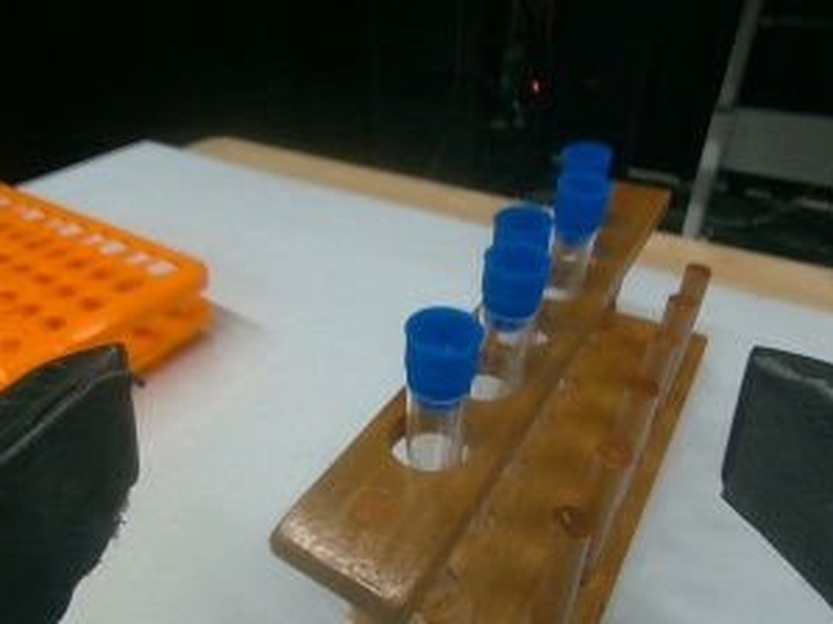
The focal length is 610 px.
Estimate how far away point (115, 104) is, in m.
1.31
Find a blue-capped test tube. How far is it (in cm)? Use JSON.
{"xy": [444, 330], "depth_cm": 13.0}
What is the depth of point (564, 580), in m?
0.15
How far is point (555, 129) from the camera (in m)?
2.03
